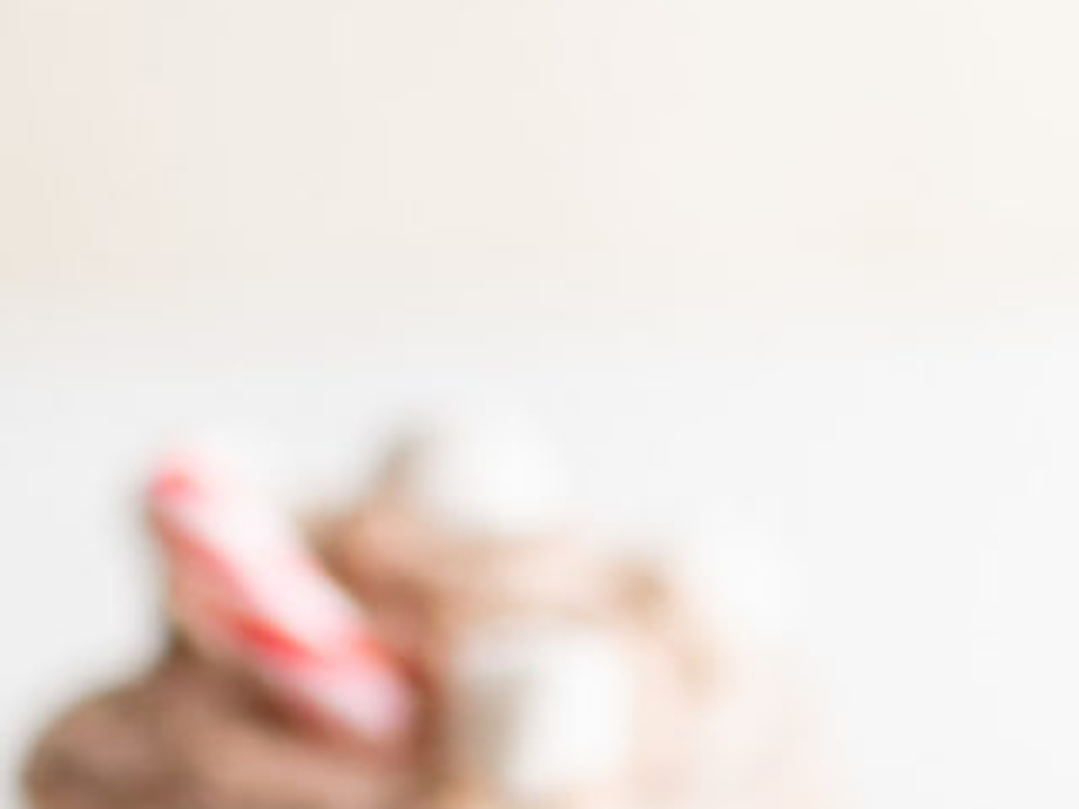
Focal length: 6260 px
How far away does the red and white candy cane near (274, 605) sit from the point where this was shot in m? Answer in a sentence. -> The depth at the red and white candy cane near (274, 605) is 0.67 m.
